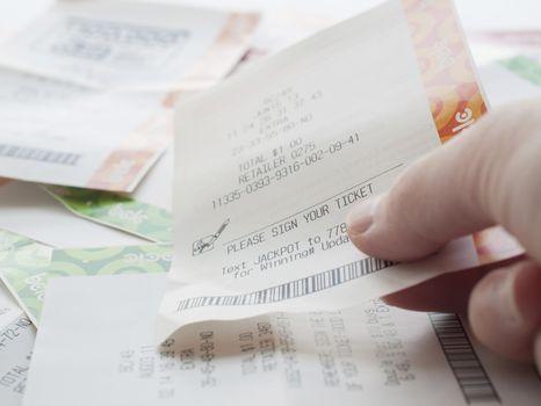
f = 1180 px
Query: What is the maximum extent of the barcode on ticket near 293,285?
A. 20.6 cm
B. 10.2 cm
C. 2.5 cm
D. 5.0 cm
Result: D. 5.0 cm
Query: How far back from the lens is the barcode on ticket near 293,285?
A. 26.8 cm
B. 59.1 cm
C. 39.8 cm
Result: A. 26.8 cm
